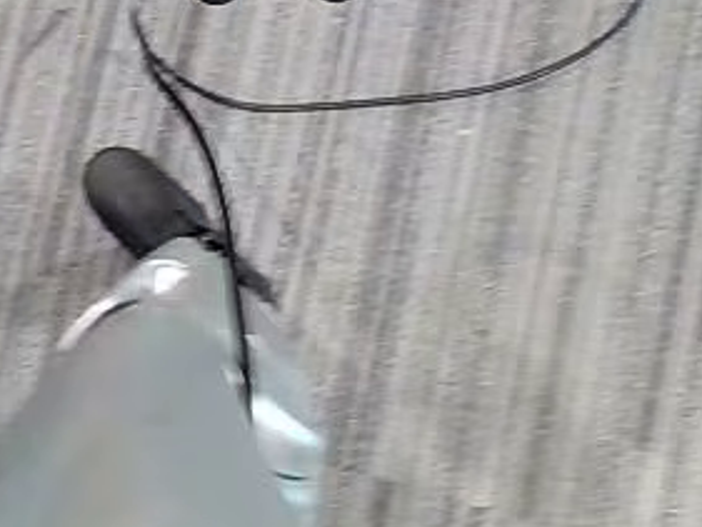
The surface at (261, 71) and the surface at (53, 428): which one is nearer to the camera?
Options: the surface at (53, 428) | the surface at (261, 71)
the surface at (53, 428)
i need the depth for the surface at (368, 298)
Options: 1086 mm | 619 mm
619 mm
Tell me the distance between the camera and the surface at (298, 348).
Options: 1234 mm | 611 mm
611 mm
Between the surface at (598, 290) and the surface at (600, 221), how far is it?
Options: 459 mm | 51 mm | 221 mm | 107 mm
51 mm
Give the 3D distance separating the surface at (298, 348) and the surface at (261, 71).
Options: 213 mm | 114 mm | 397 mm | 742 mm
213 mm
